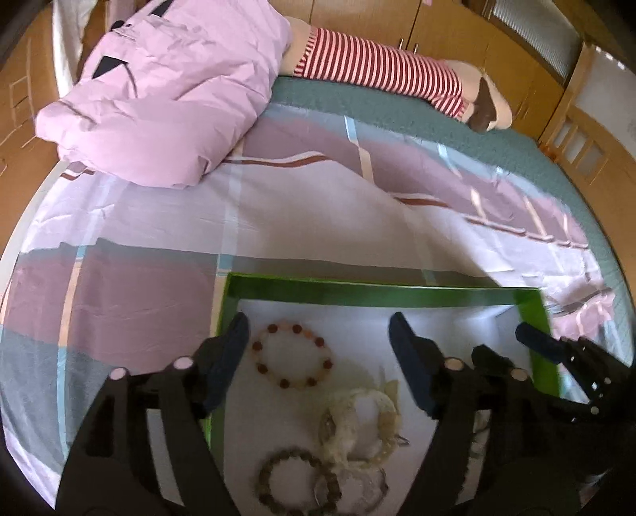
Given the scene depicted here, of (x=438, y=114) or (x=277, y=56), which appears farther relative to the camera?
(x=438, y=114)

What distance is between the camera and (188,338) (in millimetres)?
168

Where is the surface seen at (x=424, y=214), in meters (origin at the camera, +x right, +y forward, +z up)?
(0.135, 0.288, 0.048)

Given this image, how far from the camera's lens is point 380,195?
266 mm

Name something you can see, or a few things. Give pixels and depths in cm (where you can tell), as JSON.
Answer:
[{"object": "bed", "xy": [278, 206], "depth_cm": 26.1}, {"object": "green tray", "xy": [358, 292], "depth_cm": 14.7}, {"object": "bracelets", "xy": [292, 355]}]

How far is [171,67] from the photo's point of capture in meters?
0.209

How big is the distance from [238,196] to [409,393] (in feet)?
0.860

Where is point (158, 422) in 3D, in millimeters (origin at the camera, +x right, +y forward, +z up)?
(-123, 123, -131)

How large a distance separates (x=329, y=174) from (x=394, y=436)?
0.277 m

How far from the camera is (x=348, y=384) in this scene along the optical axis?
0.550 ft

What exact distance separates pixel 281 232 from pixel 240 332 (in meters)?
0.151

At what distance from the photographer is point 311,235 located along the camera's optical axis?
9.68 inches

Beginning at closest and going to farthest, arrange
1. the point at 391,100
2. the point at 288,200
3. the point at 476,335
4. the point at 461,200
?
the point at 476,335
the point at 288,200
the point at 461,200
the point at 391,100

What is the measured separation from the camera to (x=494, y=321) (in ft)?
0.694

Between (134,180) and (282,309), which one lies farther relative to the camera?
(134,180)

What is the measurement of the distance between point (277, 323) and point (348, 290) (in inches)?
2.79

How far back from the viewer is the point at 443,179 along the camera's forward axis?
35.4 centimetres

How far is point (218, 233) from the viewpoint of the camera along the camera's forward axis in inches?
9.03
